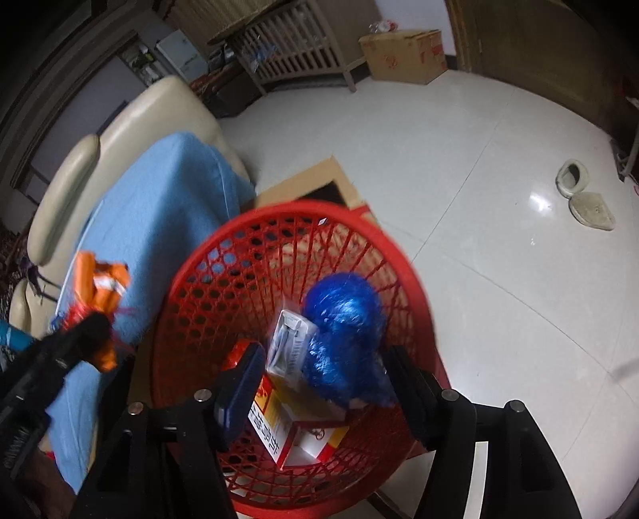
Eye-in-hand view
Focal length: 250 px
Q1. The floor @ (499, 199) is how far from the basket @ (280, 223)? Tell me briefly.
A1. About 85.7 centimeters, straight-line.

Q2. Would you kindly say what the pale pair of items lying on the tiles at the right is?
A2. A pair of shoes

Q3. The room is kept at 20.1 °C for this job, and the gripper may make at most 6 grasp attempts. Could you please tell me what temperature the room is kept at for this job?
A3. The room is kept at 20.1 °C.

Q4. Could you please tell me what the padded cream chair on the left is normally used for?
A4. Sitting on

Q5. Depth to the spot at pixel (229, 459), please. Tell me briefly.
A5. Somewhere near 16.9 centimeters.

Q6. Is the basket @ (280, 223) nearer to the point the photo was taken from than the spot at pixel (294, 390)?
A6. No.

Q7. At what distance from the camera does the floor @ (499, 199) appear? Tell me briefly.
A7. Somewhere near 67.8 centimeters.

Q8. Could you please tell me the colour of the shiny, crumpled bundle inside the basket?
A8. The shiny, crumpled bundle is blue.

